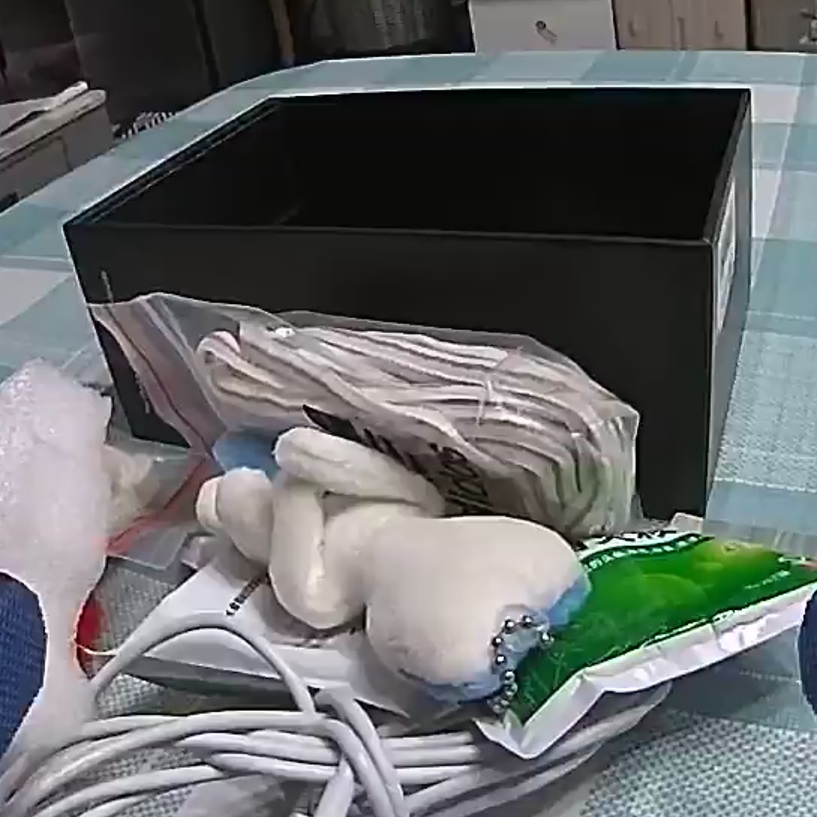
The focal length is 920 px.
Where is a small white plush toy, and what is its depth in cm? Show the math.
Location: (350, 531)
Endpoints: (347, 625), (423, 479)
Apparent size = √((423 − 347)² + (625 − 479)²) = 165 px
Physical size ≈ 3.3 cm
Depth = focal length × physical size / apparent size = 920 × 3.3 / 165 = 18.4 cm
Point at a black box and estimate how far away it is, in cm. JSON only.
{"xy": [492, 186], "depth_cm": 31.6}
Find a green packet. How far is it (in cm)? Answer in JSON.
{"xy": [666, 604], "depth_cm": 15.3}
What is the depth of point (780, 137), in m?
0.441
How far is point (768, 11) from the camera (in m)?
1.777
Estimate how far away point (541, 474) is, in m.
0.174
